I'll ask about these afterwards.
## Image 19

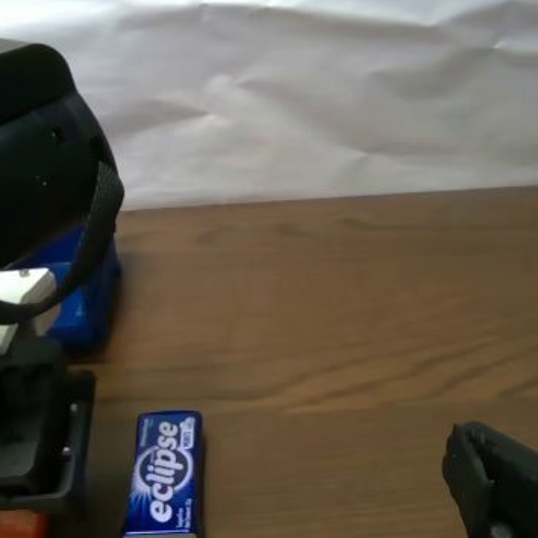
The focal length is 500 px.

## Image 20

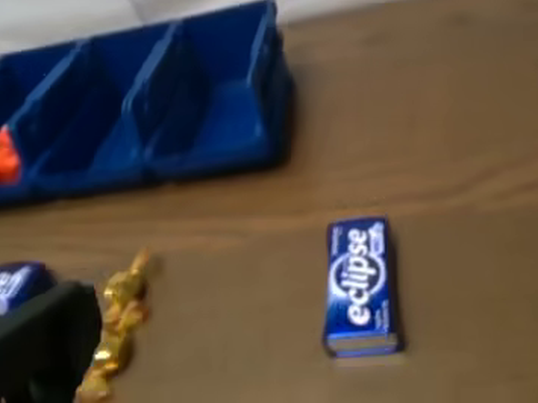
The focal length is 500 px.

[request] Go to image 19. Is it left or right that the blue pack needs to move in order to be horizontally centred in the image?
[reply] right
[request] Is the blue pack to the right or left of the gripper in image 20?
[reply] right
